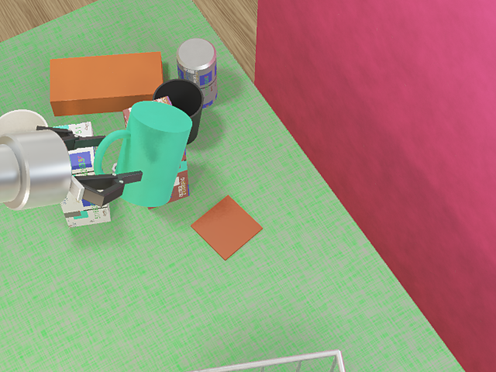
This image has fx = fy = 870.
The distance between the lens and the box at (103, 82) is 1.48 m.
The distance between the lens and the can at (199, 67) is 1.41 m.
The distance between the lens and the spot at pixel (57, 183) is 0.93 m.
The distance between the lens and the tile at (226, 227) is 1.40 m.
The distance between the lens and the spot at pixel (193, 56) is 1.41 m.
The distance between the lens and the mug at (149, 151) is 1.02 m.
